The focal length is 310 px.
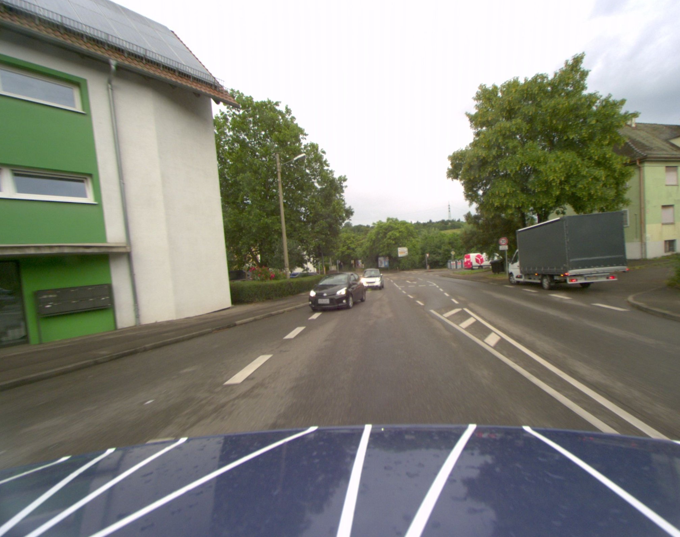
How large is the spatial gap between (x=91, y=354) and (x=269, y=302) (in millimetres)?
9813

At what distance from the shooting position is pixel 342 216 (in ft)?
88.4

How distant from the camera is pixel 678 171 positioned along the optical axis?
2074cm

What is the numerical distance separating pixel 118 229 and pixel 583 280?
1747cm

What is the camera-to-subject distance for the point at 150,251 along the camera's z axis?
37.1ft

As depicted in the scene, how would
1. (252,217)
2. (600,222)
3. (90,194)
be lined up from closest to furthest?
1. (90,194)
2. (600,222)
3. (252,217)

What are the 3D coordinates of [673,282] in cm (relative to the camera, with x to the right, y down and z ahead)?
(1324, 56, 1094)

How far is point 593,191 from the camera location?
15.5 metres

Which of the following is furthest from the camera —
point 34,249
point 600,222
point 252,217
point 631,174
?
point 252,217

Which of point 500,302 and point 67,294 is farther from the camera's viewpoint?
point 500,302

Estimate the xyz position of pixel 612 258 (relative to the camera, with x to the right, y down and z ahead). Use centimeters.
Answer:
(1104, -38, 1140)

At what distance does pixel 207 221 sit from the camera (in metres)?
13.5

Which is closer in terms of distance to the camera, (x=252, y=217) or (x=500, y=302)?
(x=500, y=302)

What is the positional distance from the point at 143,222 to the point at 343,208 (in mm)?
23486

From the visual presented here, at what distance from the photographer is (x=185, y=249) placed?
41.2 feet

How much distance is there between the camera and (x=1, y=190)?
35.8 ft

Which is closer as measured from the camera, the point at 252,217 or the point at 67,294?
the point at 67,294

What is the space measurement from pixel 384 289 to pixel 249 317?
12600 mm

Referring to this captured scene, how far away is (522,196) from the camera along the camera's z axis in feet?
56.9

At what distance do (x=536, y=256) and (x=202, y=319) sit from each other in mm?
15447

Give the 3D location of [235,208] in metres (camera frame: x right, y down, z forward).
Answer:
(-9.41, -5.53, 29.58)

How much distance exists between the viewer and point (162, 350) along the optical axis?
26.4ft

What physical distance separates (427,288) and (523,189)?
9242 millimetres
